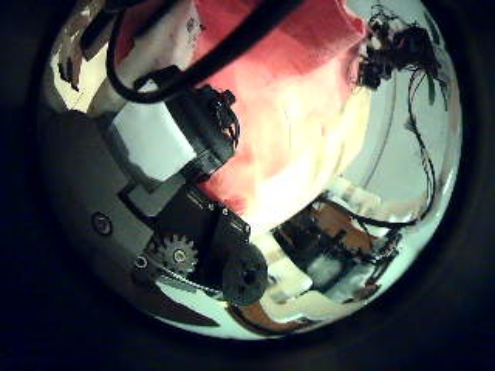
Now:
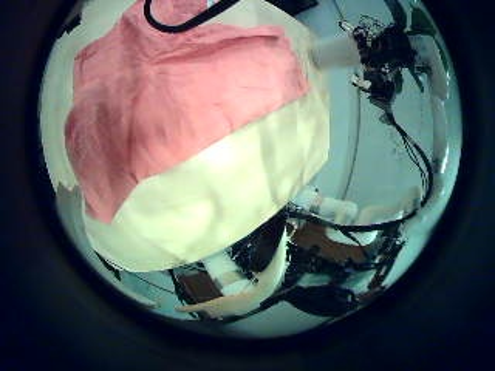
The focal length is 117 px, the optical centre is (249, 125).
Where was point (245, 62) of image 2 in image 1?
[324, 62]
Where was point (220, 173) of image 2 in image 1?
[293, 168]
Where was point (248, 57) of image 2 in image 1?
[326, 57]
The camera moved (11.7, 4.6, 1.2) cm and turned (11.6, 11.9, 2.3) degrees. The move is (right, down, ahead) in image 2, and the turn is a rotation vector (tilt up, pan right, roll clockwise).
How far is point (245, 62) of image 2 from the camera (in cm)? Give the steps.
In image 1: (324, 62)
Lens distortion: too large to triangulate
Depth ~ 24.0 cm
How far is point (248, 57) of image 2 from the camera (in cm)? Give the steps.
In image 1: (326, 57)
Lens distortion: too large to triangulate
Depth ~ 24.3 cm
